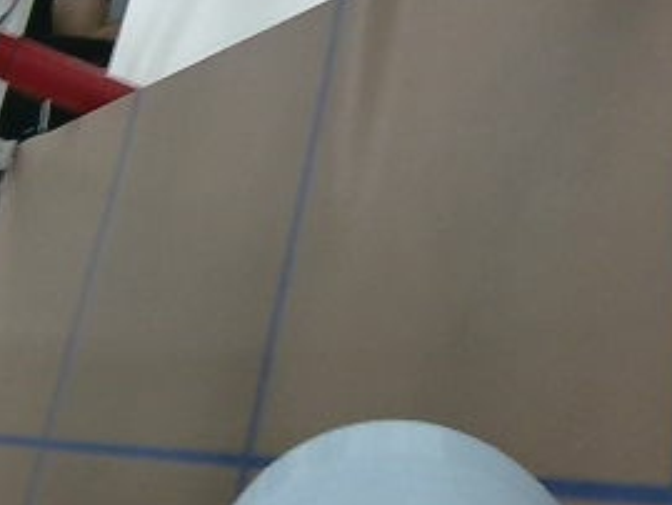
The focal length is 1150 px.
Who is nearer to the camera, point column 568, row 341 or point column 438, row 41?
Answer:
point column 568, row 341
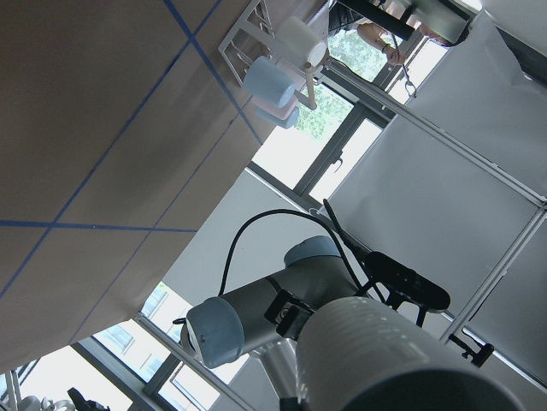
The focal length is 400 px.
Who is nearer to the camera, point column 33, row 155 or point column 402, row 174?
Answer:
point column 33, row 155
